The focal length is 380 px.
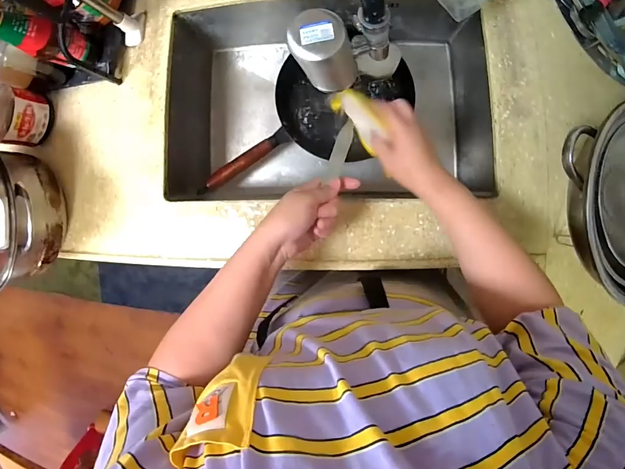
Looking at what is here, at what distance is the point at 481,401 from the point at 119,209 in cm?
62.6

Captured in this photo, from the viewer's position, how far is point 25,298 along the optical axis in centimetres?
168.1

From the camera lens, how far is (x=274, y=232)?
444mm

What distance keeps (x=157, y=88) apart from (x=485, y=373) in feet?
2.095

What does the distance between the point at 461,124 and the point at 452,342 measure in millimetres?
568

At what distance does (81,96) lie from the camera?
0.597 m

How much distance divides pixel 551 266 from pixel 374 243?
1.051 feet

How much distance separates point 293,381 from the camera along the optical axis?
27.9cm

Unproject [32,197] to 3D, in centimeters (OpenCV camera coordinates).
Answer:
(-47.7, -5.3, 50.5)

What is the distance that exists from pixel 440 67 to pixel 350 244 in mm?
474

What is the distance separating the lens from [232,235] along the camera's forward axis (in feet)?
1.963

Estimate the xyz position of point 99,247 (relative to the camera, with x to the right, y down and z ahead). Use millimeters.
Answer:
(-403, 32, 628)

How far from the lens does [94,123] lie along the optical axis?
0.601 meters

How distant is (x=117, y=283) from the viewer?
1.507m

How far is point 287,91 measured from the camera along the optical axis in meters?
0.724

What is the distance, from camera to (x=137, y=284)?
58.54 inches

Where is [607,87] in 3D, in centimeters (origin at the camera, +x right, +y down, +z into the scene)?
(56.4, -26.5, 50.5)
